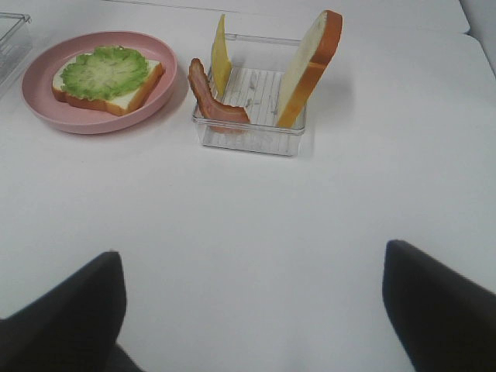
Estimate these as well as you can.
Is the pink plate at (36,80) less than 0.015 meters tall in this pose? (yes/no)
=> no
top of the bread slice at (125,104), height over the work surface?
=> about 0.025 meters
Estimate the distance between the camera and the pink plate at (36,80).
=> about 0.532 meters
